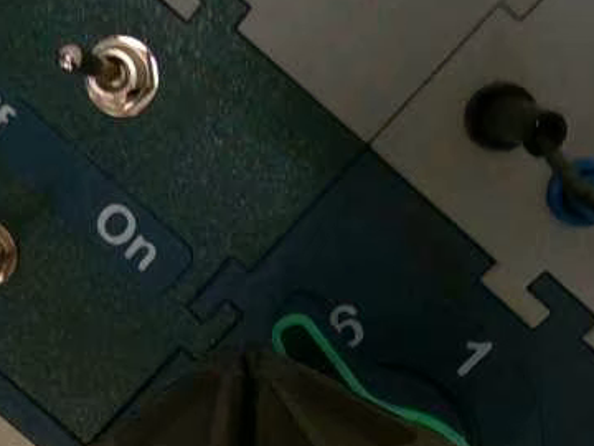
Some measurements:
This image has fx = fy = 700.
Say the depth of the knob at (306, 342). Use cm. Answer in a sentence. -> The z-distance from the camera to the knob at (306, 342) is 15.7 centimetres.
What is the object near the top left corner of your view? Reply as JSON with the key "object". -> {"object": "metal toggle switch"}
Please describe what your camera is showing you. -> A dark gripper reaches over a panel of interlocking dark and pale pieces, with a metal toggle switch, the word "On", some numbers, a green-outlined part, and a black piece beside a blue ring.
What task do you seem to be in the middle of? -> I seem to be reaching my gripper toward a part with a green outline on a panel of switches and controls.
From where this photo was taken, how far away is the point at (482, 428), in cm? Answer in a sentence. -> The photo places the point at (482, 428) at a depth of 16.2 centimetres.
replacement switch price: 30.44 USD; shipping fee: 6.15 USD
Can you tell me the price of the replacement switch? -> The replacement switch costs 30.44 USD.
